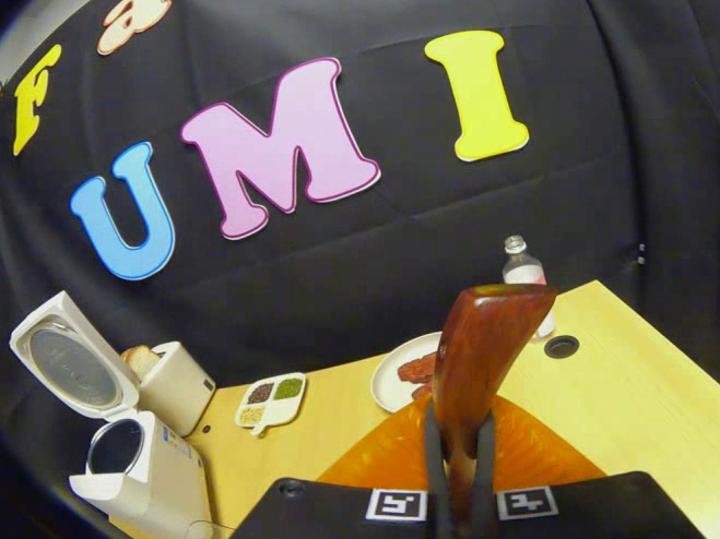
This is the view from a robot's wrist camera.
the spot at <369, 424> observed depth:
517 mm
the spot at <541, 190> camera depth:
670 mm
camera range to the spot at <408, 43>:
573 mm
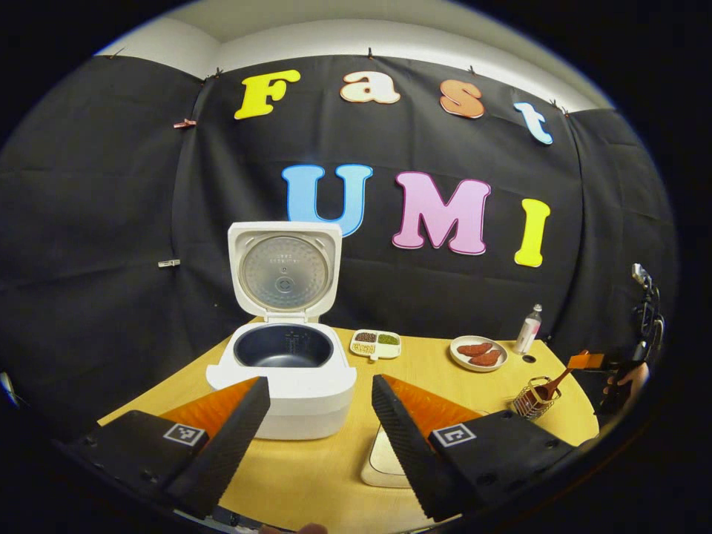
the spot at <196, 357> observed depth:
857 mm
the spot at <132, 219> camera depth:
548 mm
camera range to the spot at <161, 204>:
672 mm
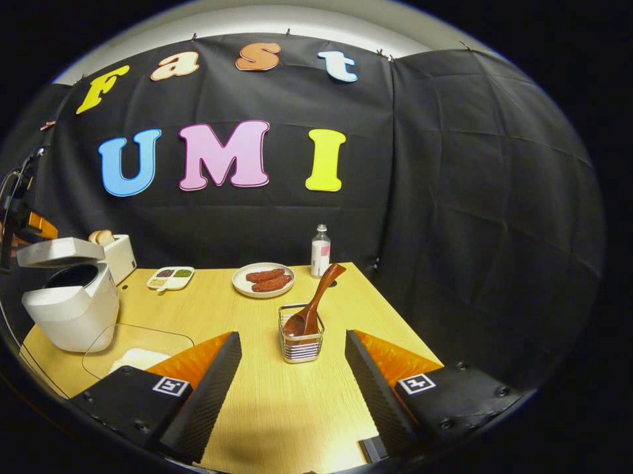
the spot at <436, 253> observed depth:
803 mm
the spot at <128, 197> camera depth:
609 mm
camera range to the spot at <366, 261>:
1111 mm
